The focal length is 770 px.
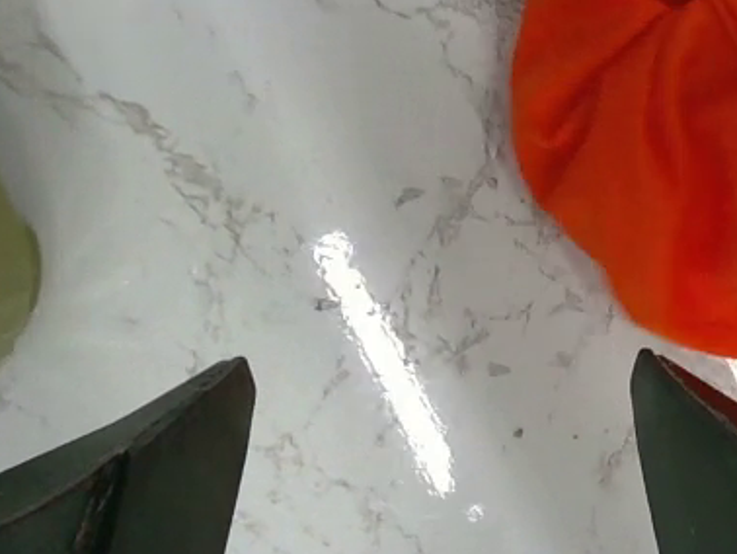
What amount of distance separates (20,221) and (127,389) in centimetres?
8.9

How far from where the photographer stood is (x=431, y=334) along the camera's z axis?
357 millimetres

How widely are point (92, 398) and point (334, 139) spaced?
168mm

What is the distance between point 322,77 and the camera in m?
0.342

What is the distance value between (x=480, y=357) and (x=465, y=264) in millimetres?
45

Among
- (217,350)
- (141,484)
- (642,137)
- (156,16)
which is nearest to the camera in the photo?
(141,484)

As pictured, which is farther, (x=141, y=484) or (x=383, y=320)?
(x=383, y=320)

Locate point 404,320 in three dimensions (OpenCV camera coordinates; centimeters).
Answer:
(1.7, 2.0, 35.7)

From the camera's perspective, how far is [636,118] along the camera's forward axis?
0.293 meters

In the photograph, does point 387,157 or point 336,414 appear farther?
point 336,414

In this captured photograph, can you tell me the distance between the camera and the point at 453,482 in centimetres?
36.9

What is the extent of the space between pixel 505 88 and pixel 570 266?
0.282 feet

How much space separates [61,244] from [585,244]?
23.7 cm

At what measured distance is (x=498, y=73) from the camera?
33.5 cm

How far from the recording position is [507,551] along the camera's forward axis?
373 mm

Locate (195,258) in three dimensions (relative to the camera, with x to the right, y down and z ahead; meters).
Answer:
(-0.078, -0.009, 0.360)

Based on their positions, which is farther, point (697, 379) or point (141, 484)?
point (697, 379)

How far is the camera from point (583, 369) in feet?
1.164

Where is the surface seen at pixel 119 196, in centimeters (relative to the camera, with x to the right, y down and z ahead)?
(-11.1, -3.7, 35.7)

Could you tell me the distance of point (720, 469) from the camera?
9.7 cm

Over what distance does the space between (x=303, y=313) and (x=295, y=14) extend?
0.437 feet

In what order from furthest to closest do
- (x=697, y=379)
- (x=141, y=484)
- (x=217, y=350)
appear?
(x=217, y=350) > (x=697, y=379) > (x=141, y=484)

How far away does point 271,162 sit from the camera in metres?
0.350
